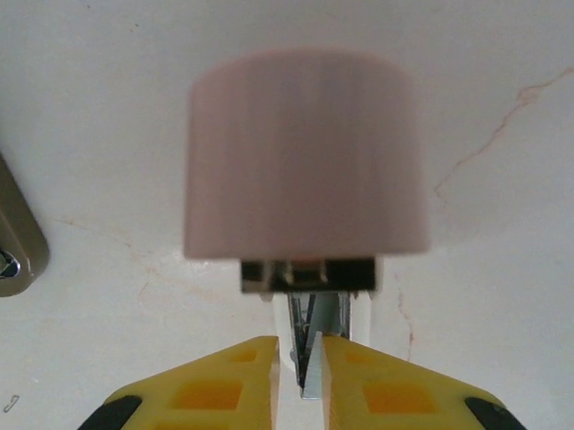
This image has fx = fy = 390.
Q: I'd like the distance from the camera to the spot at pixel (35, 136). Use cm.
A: Approx. 9.8cm
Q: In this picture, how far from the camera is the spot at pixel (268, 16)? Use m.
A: Approx. 0.082m
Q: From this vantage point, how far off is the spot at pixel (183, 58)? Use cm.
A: Approx. 8.7cm
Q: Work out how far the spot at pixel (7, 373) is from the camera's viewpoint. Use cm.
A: Approx. 14.2cm
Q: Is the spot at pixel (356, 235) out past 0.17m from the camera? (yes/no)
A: No
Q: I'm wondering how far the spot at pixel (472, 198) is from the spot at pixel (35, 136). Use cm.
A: Approx. 11.1cm
